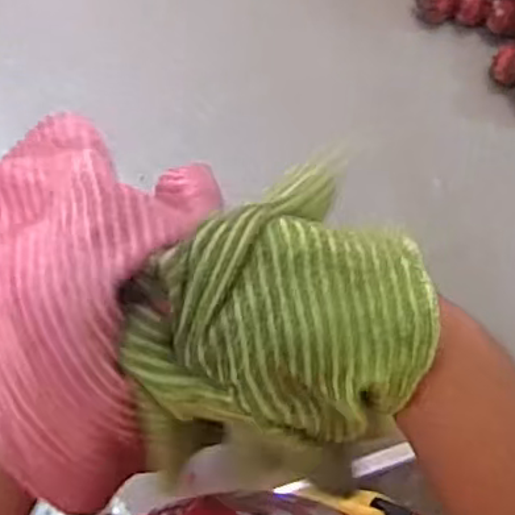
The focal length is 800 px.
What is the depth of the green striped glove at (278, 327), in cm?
41.4
